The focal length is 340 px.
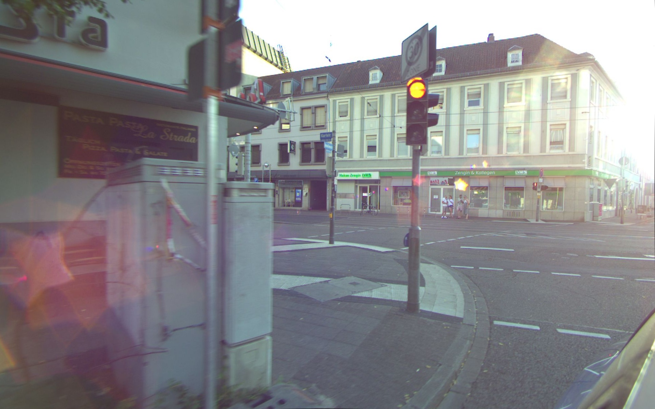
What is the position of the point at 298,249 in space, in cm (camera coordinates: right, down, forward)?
(-69, 132, 944)

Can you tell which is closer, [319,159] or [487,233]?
[487,233]

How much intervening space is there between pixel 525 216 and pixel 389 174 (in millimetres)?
11207

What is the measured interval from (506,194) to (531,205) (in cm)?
186

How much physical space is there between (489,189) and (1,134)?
28.8 m

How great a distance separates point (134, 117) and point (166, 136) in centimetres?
54

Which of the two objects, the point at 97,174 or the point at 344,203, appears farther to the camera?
the point at 344,203

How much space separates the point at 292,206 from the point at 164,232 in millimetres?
32950

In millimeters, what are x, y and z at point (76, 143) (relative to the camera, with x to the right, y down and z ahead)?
(-3569, -798, 4897)

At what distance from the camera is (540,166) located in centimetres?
2575

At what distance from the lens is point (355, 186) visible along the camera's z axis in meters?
32.2

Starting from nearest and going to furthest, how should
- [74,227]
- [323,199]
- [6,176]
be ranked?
[74,227]
[6,176]
[323,199]

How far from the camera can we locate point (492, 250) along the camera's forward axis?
32.3 ft

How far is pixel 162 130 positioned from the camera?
567cm

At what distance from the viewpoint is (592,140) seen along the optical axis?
24199 mm

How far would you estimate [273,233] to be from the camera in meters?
13.8

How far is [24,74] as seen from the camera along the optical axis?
3.10 meters

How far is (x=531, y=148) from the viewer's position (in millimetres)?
25983

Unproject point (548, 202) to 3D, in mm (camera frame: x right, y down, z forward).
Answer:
(17005, 119, 25598)

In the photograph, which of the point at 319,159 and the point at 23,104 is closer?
the point at 23,104

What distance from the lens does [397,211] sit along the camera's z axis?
99.7ft

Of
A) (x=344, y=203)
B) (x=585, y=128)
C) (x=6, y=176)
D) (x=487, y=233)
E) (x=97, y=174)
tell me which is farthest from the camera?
(x=344, y=203)

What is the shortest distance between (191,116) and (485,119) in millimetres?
26753
